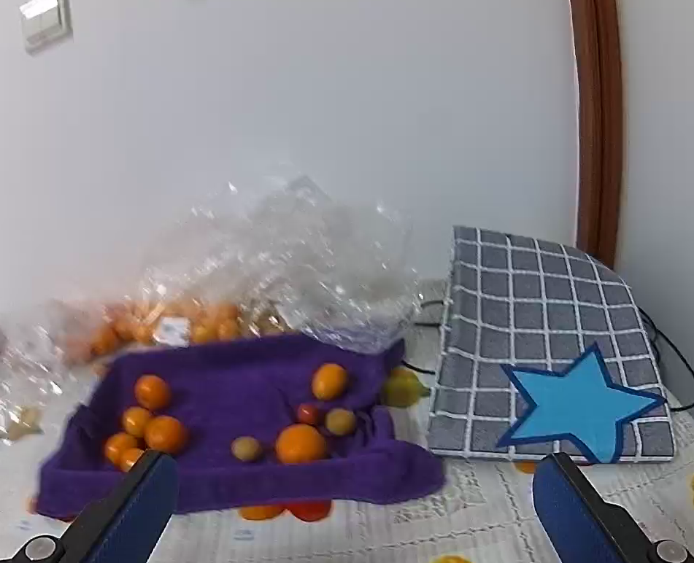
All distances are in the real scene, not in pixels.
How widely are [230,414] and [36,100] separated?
0.582 metres

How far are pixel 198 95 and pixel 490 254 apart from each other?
1.502 feet

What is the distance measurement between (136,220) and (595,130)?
72.0 centimetres

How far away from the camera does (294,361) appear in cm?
51.7

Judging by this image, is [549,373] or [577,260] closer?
[549,373]

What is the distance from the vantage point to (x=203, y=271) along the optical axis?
624 mm

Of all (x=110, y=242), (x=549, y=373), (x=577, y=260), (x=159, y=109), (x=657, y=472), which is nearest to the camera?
(x=657, y=472)

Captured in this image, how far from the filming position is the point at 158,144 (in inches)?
23.68

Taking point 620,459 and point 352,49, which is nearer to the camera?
point 620,459

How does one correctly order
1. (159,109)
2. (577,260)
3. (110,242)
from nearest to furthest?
(577,260), (159,109), (110,242)

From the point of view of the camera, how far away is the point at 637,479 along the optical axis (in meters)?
0.303

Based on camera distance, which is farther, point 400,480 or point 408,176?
point 408,176

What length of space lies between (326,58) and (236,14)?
0.145 m

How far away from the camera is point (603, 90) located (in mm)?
549

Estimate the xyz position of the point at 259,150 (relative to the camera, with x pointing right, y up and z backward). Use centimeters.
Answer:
(-12.5, 19.0, -62.0)

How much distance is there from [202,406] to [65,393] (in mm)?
232

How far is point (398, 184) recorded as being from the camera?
2.142ft

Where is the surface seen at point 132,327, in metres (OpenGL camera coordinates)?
(-0.322, -0.062, -0.616)

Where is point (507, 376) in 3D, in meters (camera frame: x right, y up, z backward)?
(0.163, -0.094, -0.427)

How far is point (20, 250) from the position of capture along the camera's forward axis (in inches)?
25.36

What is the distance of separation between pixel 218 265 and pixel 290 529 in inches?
15.74

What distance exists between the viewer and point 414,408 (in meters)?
0.439

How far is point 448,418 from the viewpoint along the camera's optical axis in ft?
1.262
